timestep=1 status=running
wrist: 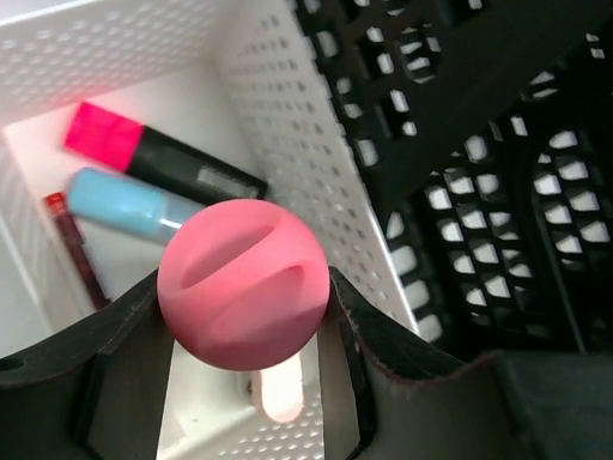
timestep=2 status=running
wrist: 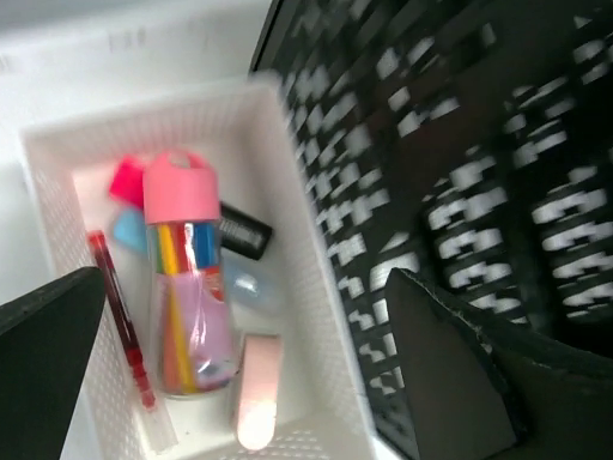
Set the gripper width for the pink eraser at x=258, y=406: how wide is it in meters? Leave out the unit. 0.022
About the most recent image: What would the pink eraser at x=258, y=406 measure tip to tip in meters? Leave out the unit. 0.064
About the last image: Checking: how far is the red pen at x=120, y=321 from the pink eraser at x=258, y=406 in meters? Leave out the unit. 0.100
